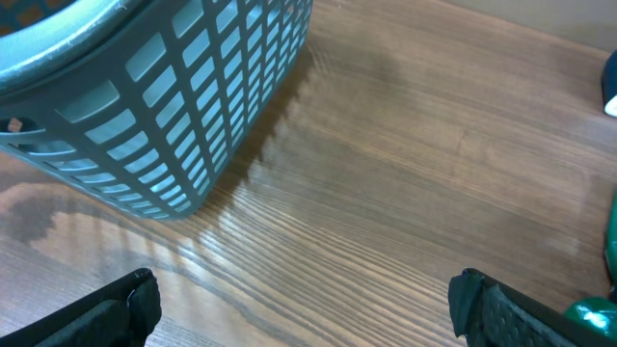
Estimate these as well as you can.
Prompt: distance camera the surface at (383, 120)
Measure in millimetres. Roughly is fine. Spell it out.
Response: Four hundred forty-five millimetres.

Prompt: At what distance from the camera does the surface at (153, 77) appear, in millimetres? Roughly is fine. Spell it out.
Response: One hundred seventy-one millimetres.

Prompt: Determine whether the surface at (222, 45) is positioned at a distance of less than 100 millimetres from the camera. (Y/N)
Response: N.

Prompt: Of the surface at (427, 35) and the surface at (98, 22), which sits deeper in the scene?
Response: The surface at (427, 35).

Prompt: Of the surface at (594, 81) and the surface at (201, 126), which sits deeper in the scene?
Response: The surface at (594, 81).

Prompt: Give me the direct distance from the surface at (427, 35) to the surface at (98, 22). Measure in millimetres. Roughly is fine. Spell it out.
Response: Five hundred twenty-nine millimetres.

